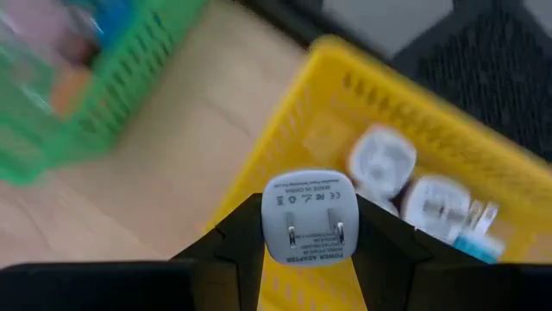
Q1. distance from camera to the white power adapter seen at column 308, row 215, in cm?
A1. 8.2

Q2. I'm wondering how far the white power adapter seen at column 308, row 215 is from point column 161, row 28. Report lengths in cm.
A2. 13.7

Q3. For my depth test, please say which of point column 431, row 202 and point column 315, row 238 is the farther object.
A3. point column 431, row 202

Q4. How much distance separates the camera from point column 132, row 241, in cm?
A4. 17.6

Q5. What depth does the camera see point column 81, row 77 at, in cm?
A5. 15.1

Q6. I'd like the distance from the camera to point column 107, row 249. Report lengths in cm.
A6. 17.6

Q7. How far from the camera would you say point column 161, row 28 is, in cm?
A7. 15.6

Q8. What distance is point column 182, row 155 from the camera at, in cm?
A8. 17.8

